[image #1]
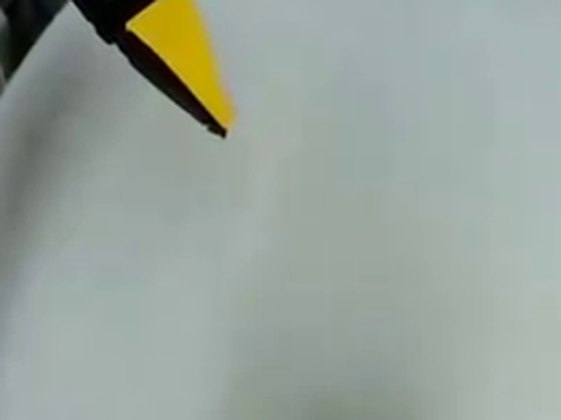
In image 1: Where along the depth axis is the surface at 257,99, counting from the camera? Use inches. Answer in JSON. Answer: {"value_in": 7.9}
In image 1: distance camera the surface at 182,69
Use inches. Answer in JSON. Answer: {"value_in": 5.0}
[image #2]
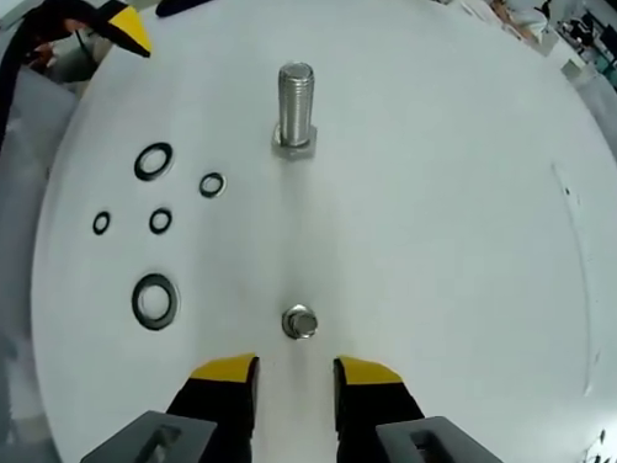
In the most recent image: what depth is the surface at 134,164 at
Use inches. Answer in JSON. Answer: {"value_in": 6.5}
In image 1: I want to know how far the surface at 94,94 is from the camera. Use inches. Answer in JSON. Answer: {"value_in": 8.8}
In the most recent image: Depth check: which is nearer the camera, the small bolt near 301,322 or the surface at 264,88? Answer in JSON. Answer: {"value": "small bolt near 301,322"}
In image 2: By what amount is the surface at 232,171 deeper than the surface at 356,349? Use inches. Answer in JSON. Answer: {"value_in": 1.2}
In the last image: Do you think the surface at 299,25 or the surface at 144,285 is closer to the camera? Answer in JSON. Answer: {"value": "surface at 144,285"}
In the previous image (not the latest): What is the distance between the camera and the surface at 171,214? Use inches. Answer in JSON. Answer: {"value_in": 7.0}
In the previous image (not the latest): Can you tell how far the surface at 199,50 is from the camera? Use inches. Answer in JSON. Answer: {"value_in": 5.0}
